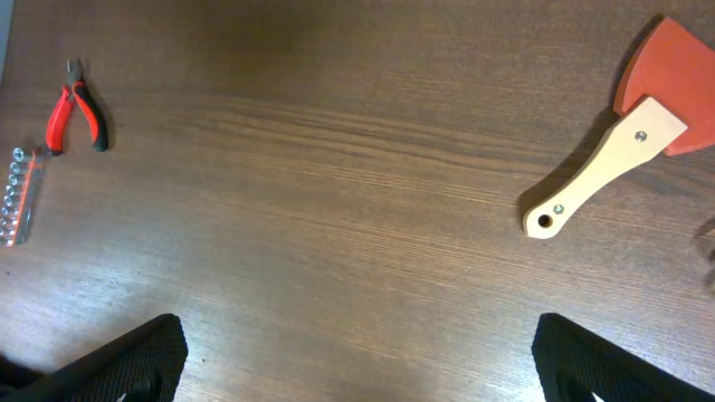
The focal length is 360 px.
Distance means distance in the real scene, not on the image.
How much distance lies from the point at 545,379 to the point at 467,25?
297mm

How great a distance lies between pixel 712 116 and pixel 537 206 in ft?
0.436

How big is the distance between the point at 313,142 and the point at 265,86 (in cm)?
7.6

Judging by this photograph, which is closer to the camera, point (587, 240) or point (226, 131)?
point (587, 240)

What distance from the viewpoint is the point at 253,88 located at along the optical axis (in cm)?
36.0

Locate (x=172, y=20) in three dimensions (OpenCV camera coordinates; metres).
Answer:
(-0.194, -0.192, 0.384)

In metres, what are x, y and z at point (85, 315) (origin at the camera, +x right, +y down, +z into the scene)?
(-0.311, 0.134, 0.415)

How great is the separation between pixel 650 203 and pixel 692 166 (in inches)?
1.50

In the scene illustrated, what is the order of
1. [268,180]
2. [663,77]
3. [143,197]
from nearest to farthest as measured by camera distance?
[663,77] → [268,180] → [143,197]

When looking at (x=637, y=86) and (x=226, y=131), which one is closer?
(x=637, y=86)

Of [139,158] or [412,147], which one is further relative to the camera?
[139,158]

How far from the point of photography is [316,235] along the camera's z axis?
343 mm

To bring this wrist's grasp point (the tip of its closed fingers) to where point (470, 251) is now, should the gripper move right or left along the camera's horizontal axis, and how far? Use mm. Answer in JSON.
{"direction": "right", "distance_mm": 100}

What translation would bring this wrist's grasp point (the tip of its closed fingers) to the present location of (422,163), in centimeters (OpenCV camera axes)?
(6.0, -6.7, 22.3)

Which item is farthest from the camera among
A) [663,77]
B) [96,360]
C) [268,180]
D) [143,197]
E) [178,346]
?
[143,197]

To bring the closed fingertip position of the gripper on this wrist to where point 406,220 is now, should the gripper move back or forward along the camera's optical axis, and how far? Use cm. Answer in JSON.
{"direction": "forward", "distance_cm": 22.7}

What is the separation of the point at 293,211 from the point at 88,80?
29.4cm

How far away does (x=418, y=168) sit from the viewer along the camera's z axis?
0.319 metres

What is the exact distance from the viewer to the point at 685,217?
270 mm

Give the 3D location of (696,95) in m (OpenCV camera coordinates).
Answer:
(0.248, -0.076, 0.261)

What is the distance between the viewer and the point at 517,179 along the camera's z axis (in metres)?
0.299

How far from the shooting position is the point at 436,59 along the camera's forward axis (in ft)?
1.033

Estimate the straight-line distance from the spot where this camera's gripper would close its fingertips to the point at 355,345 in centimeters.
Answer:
26.0

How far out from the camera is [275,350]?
35.5cm

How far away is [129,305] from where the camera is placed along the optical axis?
399mm

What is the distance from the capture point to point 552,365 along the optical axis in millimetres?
86

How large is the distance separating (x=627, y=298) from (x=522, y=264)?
8.0cm
